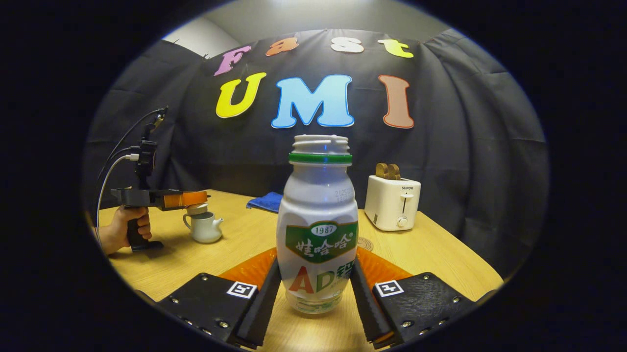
The spot at <304, 108> from the spot at <326, 265>, distance, in centimetres?
64.7
Is the spot at <252, 91> more than 150 centimetres from where the picture was taken?
Nope
whats closer to the camera the spot at <304, 108> or the spot at <326, 265>
spot at <326, 265>
